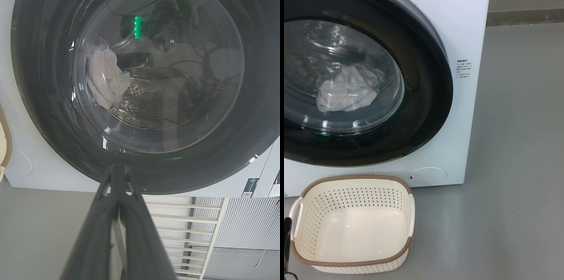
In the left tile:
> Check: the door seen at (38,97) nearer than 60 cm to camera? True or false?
True.
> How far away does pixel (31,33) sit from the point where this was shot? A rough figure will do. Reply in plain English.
The depth of pixel (31,33) is 26 cm.
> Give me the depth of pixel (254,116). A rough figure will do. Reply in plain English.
Pixel (254,116) appears at a camera distance of 31 cm.
